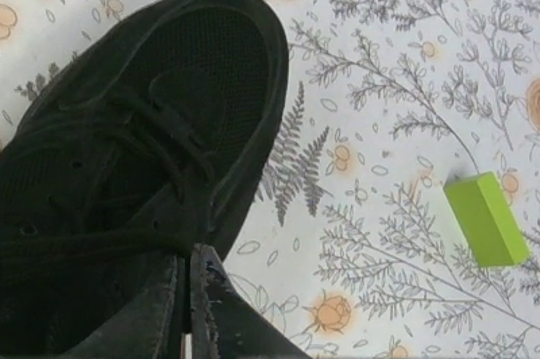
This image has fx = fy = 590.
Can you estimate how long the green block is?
51 millimeters
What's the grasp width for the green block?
28 millimeters
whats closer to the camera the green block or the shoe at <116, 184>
The shoe
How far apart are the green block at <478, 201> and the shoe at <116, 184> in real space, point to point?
213 millimeters
